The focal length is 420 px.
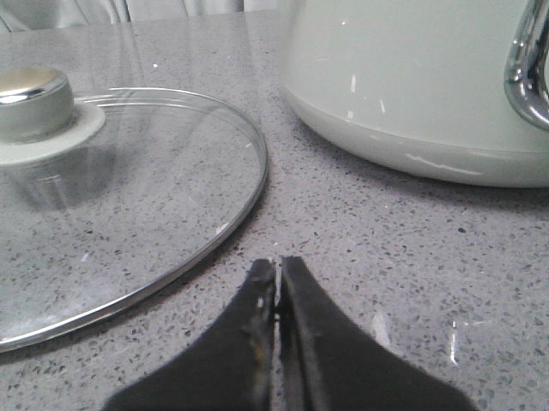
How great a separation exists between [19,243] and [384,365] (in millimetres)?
210

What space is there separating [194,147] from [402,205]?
0.144 meters

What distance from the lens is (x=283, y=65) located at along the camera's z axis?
0.841 ft

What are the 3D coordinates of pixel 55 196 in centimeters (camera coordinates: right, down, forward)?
(-12.8, 0.5, 24.8)

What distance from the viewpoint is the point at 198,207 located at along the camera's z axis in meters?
0.230

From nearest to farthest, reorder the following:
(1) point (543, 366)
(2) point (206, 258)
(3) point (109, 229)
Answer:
(1) point (543, 366) → (2) point (206, 258) → (3) point (109, 229)

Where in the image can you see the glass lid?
(112, 197)

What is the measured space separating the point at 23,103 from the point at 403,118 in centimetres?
18.0

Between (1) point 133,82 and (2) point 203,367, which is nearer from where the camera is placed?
(2) point 203,367

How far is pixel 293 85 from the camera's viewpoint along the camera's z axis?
0.244m

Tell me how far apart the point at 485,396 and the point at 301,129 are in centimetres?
20.0

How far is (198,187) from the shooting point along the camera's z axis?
24.7 centimetres

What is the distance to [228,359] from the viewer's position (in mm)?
65

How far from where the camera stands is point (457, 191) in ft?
0.736

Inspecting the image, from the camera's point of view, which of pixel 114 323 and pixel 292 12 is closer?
pixel 114 323

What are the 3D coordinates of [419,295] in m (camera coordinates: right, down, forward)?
(0.057, 0.043, 0.170)

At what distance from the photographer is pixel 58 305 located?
0.180 meters

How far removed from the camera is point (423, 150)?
19.5 cm
